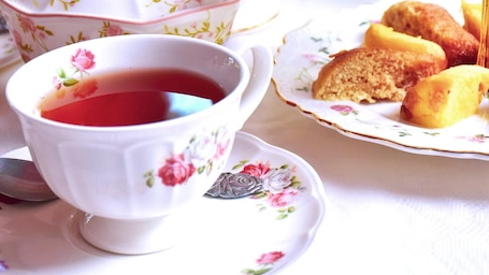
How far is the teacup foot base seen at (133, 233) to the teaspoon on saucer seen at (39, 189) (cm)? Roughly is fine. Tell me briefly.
Looks like 5 centimetres.
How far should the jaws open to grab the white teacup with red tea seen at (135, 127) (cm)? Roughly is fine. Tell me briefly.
It measures about 10 centimetres.
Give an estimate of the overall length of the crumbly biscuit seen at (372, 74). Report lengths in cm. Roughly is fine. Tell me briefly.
Probably 6 centimetres.
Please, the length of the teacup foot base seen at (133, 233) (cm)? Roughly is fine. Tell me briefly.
4 centimetres or so.
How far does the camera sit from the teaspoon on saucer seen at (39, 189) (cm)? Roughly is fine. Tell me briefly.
Roughly 55 centimetres from the viewpoint.
